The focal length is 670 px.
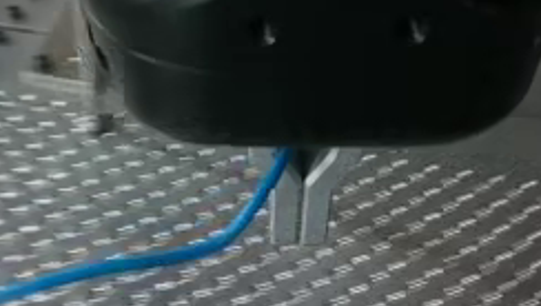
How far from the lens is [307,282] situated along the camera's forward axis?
1.163ft

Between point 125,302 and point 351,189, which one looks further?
point 351,189

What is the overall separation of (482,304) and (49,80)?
0.298m

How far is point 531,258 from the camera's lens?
1.260 feet

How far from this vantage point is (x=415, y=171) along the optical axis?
42.2 centimetres

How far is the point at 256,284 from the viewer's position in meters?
0.350

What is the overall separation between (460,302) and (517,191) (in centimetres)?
9.8

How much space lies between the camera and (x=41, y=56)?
453mm

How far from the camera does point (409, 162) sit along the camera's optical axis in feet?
1.401

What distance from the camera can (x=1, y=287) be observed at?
0.332 meters

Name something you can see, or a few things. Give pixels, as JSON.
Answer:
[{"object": "blue cable", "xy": [105, 267]}]

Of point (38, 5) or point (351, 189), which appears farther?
point (38, 5)

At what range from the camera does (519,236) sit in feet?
1.294

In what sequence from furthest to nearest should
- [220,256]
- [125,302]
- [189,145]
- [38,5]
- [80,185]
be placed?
1. [38,5]
2. [189,145]
3. [80,185]
4. [220,256]
5. [125,302]

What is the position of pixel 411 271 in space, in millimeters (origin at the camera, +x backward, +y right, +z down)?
(-368, 77, 65)

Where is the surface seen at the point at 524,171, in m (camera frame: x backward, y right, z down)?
(-0.433, 0.160, 0.012)

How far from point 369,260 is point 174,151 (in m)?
0.135

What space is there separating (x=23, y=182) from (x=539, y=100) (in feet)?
1.147
